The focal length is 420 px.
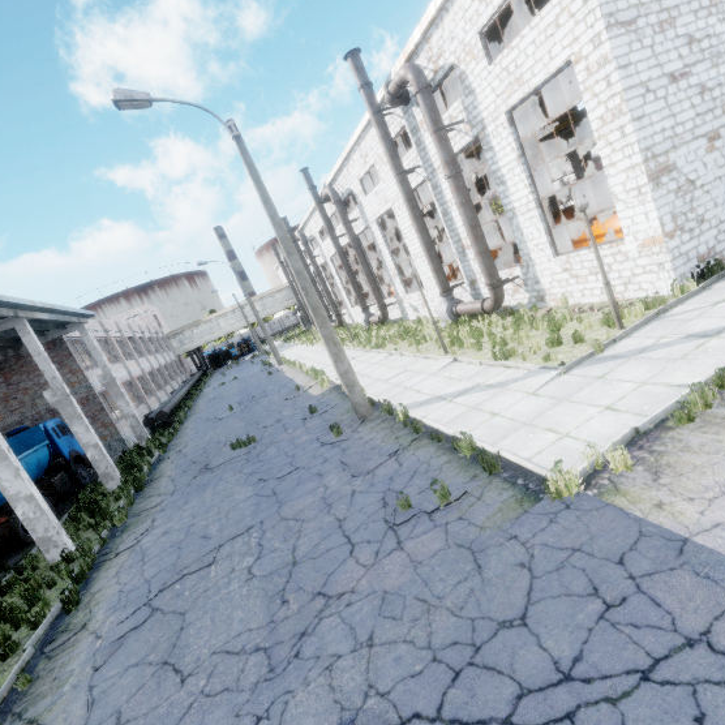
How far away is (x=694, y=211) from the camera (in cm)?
1108

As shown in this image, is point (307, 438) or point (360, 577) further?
point (307, 438)

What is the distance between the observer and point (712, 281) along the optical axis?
1075 centimetres

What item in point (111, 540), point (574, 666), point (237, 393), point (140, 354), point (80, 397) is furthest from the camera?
point (140, 354)

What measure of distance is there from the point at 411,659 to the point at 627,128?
12616 millimetres

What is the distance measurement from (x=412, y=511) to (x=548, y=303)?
12.0 meters

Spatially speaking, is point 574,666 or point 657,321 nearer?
point 574,666

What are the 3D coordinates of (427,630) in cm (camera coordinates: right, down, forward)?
(74, 301, 467)

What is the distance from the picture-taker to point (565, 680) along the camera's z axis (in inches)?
140

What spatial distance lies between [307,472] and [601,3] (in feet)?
44.4

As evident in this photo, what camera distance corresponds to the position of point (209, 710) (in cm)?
499

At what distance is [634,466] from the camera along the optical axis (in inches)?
216

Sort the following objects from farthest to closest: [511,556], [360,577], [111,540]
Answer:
[111,540] → [360,577] → [511,556]

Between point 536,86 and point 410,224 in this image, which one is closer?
point 536,86

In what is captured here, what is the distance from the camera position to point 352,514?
25.4 feet

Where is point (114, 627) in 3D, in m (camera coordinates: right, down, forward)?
(-4.38, 4.69, 7.58)

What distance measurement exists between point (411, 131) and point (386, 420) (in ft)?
46.4

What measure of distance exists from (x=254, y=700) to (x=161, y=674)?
6.53ft

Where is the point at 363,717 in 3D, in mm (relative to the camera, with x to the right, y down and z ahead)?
(17, 3451, 4069)

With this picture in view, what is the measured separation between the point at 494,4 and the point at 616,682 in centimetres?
1611

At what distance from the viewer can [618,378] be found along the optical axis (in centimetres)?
815

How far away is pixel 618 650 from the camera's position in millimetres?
3595

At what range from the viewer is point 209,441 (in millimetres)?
19193
